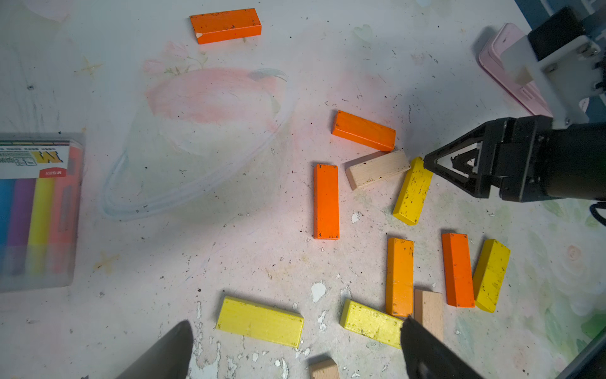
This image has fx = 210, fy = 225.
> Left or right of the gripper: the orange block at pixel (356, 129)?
right
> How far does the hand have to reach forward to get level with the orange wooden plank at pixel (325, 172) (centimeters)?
19.2
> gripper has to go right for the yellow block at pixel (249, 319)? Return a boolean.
false
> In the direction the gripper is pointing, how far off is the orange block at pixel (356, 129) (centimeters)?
23.3
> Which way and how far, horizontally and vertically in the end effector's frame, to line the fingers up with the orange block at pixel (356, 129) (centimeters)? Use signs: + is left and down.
[-8.0, -3.8]
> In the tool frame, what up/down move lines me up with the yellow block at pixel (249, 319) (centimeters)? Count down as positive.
11.6
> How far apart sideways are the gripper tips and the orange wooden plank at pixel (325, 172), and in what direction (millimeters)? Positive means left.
-35
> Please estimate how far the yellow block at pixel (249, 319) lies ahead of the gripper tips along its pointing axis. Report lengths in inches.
3.3
